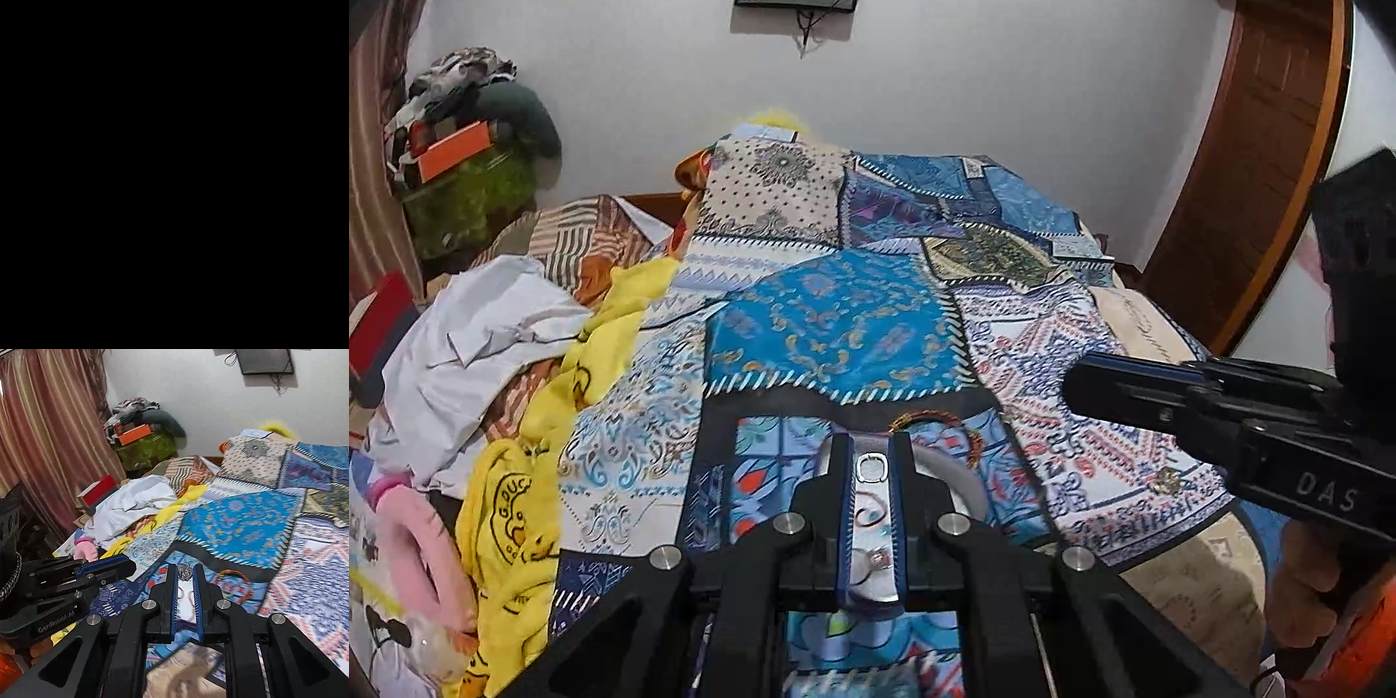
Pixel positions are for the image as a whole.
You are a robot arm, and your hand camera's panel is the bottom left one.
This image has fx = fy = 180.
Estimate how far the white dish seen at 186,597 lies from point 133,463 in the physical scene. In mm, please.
1658 mm.
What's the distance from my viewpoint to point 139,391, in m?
1.535 m.
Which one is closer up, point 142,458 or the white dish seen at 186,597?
The white dish seen at 186,597.
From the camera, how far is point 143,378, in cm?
138.5 cm.
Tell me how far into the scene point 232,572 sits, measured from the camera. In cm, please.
25.8 cm.
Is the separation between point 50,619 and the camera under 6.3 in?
Yes.
